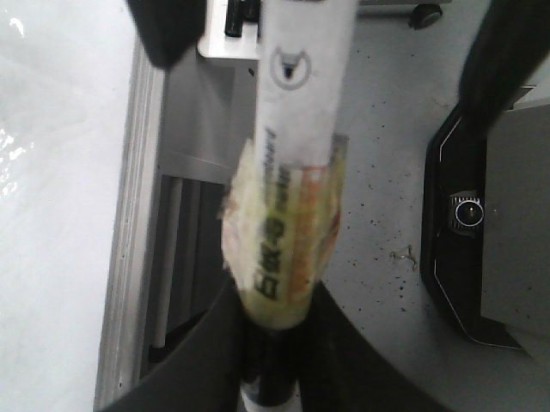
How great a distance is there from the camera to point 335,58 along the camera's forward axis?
67mm

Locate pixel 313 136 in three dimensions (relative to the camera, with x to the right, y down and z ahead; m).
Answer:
(0.006, -0.009, 0.072)

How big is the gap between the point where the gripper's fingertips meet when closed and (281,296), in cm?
3.0

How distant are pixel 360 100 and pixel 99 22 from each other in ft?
2.807

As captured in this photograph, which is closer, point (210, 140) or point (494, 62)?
point (494, 62)

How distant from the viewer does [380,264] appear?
977mm

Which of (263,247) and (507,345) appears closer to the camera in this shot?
(263,247)

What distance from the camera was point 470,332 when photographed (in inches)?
31.45

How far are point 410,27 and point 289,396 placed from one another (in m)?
1.031

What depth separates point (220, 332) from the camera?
0.083 m

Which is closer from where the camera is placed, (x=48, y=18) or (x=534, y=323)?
(x=48, y=18)

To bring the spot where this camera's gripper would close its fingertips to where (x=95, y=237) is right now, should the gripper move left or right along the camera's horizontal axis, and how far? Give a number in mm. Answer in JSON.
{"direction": "left", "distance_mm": 93}

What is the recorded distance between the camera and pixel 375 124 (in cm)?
100.2

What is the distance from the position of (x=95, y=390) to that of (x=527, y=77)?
0.240 meters

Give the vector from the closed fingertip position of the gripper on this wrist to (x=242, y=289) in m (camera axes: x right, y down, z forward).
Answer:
(-0.007, -0.011, -0.022)

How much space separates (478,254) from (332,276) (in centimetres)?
33.8

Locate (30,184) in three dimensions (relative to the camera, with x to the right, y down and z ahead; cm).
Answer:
(-11.6, -0.2, 20.3)

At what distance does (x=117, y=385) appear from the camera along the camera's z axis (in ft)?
0.745

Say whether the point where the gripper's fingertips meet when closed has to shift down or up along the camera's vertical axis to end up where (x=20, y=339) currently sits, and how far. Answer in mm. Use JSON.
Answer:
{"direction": "down", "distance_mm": 38}

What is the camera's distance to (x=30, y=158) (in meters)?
0.203

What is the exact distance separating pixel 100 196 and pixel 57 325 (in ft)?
0.220

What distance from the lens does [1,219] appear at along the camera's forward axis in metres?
0.196

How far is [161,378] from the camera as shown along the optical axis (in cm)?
6.8

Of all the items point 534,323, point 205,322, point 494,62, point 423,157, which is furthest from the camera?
point 423,157

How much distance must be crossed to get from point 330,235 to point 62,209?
165 mm

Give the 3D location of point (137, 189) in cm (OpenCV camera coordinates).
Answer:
(-7.5, 0.0, 23.1)

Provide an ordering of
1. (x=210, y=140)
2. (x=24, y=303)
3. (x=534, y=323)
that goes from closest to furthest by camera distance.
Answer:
1. (x=24, y=303)
2. (x=210, y=140)
3. (x=534, y=323)
